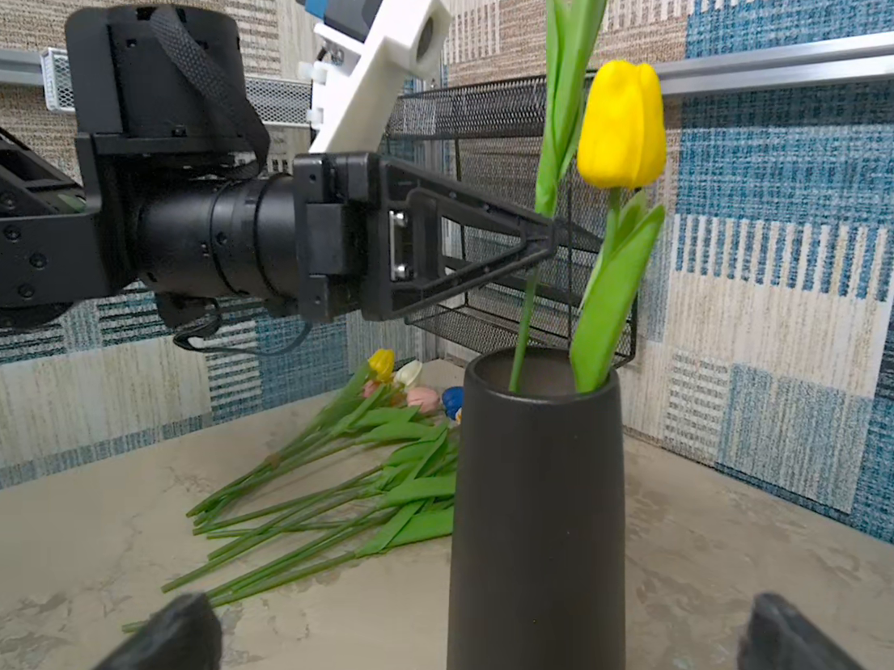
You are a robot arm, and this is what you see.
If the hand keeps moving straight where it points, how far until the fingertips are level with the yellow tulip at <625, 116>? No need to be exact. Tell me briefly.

Around 141 millimeters forward.

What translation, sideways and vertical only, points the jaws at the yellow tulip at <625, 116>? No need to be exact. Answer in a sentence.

Adjust 54 millimeters right and 61 millimeters up.

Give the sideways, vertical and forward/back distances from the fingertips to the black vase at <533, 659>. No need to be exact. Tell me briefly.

About 26 millimeters right, 145 millimeters down and 90 millimeters forward.

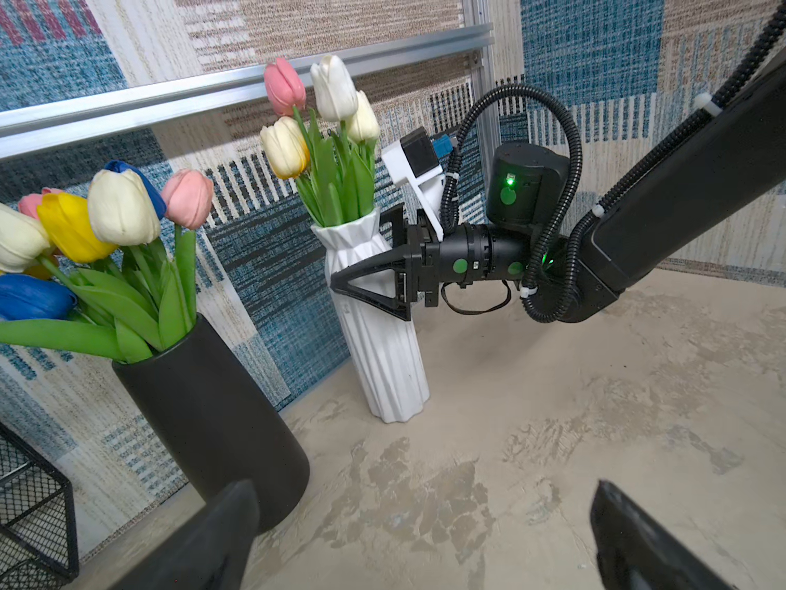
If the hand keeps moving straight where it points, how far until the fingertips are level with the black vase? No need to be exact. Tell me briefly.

Around 171 millimeters forward.

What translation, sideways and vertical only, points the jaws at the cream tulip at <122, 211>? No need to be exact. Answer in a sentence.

Adjust 180 millimeters left and 38 millimeters up.

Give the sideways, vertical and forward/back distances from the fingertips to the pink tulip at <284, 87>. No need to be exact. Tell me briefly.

About 110 millimeters left, 106 millimeters up and 282 millimeters forward.

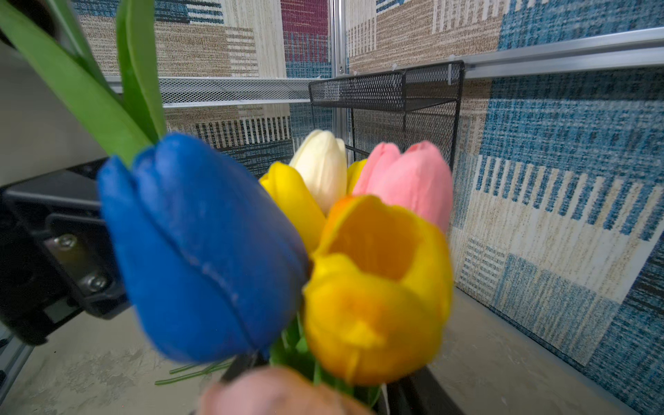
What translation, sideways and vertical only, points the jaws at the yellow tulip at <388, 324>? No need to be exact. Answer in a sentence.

Adjust 15 millimeters right and 40 millimeters up.

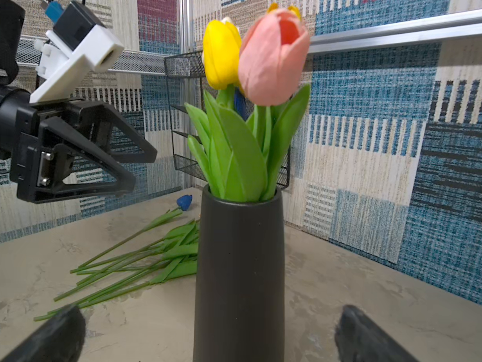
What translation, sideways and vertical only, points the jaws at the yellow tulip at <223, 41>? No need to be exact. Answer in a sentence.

Adjust 12 millimeters right and 81 millimeters up.

